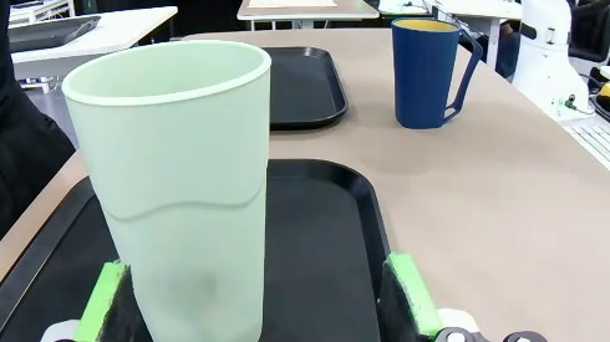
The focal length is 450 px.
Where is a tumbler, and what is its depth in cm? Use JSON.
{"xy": [184, 213], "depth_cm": 17.2}
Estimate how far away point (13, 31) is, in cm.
122.2
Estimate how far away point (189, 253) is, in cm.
18.3
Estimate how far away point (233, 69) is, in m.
0.203
